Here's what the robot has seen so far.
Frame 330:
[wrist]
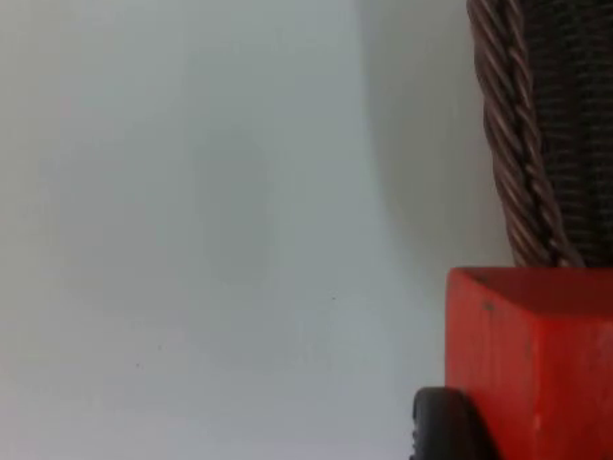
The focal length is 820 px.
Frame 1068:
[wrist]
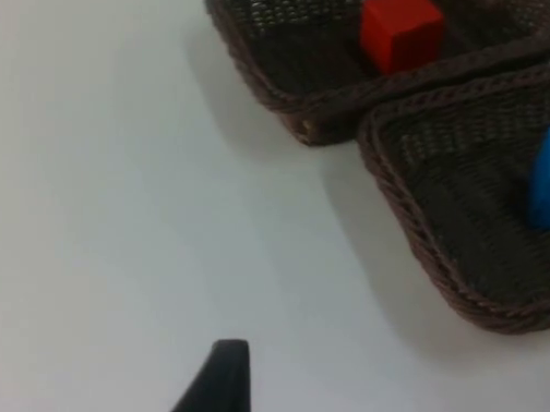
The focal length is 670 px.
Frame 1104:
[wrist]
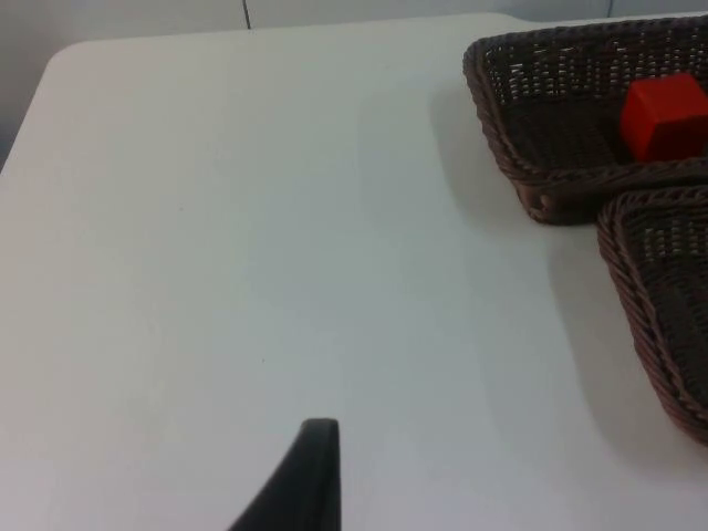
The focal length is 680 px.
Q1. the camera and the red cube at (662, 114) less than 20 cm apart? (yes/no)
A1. No.

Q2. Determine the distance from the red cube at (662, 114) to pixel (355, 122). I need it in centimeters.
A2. 26.1

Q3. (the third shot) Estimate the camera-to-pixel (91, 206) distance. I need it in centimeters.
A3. 57.6

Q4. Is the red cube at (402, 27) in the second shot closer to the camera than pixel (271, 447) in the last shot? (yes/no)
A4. No.

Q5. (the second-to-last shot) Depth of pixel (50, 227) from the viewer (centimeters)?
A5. 50.5

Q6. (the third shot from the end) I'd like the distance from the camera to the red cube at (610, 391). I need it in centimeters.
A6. 8.5

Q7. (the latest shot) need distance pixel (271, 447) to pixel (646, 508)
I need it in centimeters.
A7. 22.4

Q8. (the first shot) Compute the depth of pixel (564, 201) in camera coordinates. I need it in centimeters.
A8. 31.0

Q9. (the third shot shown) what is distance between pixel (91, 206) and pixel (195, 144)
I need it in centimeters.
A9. 10.9

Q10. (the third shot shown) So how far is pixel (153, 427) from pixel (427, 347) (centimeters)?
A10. 18.9

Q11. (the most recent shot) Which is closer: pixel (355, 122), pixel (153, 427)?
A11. pixel (153, 427)

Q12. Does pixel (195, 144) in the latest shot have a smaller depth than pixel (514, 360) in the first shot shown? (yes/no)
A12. No.

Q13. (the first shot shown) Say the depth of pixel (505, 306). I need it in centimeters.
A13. 9.9

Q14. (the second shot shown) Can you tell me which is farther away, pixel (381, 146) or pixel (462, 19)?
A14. pixel (462, 19)

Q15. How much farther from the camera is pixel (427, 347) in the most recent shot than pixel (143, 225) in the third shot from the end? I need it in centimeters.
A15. 16.8

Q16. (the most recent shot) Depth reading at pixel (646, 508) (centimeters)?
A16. 39.3

